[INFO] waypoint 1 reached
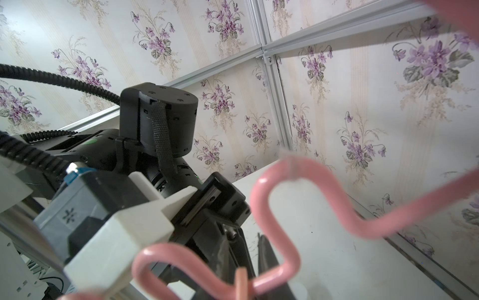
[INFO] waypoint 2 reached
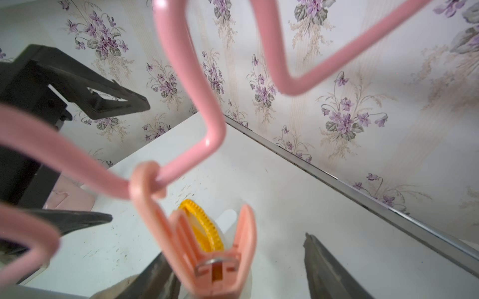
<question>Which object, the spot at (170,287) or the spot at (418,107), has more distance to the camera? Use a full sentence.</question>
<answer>Checking the spot at (170,287) against the spot at (418,107), the farther from the camera turns out to be the spot at (418,107).</answer>
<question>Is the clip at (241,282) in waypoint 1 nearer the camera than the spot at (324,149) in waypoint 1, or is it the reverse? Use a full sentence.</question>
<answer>Looking at the clip at (241,282) in waypoint 1 and the spot at (324,149) in waypoint 1, the camera sits closer to the clip at (241,282) in waypoint 1.</answer>
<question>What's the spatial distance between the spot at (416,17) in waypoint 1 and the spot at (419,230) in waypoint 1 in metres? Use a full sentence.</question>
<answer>The distance from the spot at (416,17) in waypoint 1 to the spot at (419,230) in waypoint 1 is 0.346 meters.</answer>
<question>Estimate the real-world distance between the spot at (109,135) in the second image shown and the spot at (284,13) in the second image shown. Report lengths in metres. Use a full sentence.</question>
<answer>The real-world distance between the spot at (109,135) in the second image shown and the spot at (284,13) in the second image shown is approximately 0.609 meters.</answer>
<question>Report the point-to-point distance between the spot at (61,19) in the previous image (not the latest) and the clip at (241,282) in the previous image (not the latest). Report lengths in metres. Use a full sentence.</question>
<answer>The clip at (241,282) in the previous image (not the latest) lies at a distance from the spot at (61,19) in the previous image (not the latest) of about 0.714 meters.</answer>
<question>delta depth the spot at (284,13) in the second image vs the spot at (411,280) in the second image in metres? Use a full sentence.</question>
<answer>With the spot at (411,280) in the second image set to zero depth, the spot at (284,13) in the second image sits at 0.074 meters.</answer>
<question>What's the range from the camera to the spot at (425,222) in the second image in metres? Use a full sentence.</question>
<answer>The range from the camera to the spot at (425,222) in the second image is 0.315 meters.</answer>
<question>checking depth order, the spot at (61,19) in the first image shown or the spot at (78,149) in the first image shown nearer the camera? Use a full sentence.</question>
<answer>Out of the spot at (61,19) in the first image shown and the spot at (78,149) in the first image shown, closest to the camera is the spot at (78,149) in the first image shown.</answer>
